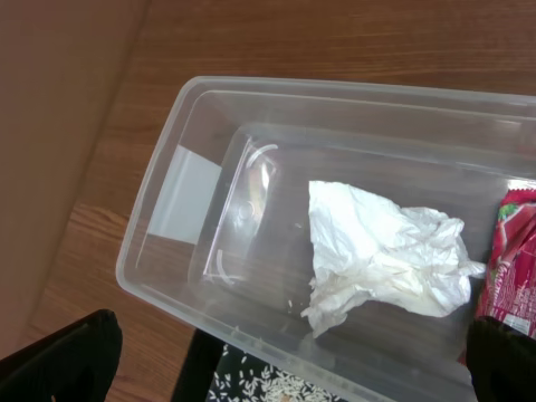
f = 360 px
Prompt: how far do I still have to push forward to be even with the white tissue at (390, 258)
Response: 154 millimeters

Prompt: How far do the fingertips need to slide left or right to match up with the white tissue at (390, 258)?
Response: right by 71 millimeters

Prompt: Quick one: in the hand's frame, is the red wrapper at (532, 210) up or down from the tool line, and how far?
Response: down by 44 millimeters

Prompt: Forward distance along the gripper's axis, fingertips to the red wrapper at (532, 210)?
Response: 155 millimeters

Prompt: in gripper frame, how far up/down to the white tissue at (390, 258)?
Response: down by 85 millimeters

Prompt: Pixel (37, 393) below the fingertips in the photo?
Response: yes

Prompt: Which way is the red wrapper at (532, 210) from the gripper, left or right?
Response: right

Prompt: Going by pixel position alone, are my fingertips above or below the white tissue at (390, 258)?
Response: below

